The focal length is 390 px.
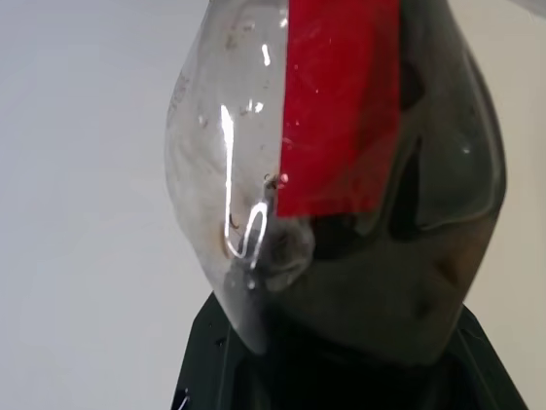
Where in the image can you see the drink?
(433,206)

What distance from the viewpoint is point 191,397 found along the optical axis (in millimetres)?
59

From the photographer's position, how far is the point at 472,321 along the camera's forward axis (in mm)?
74

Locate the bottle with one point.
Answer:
(345, 159)

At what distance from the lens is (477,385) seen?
63 mm

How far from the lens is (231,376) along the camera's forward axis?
0.203 ft

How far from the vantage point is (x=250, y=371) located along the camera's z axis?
64mm

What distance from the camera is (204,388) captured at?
0.199 feet
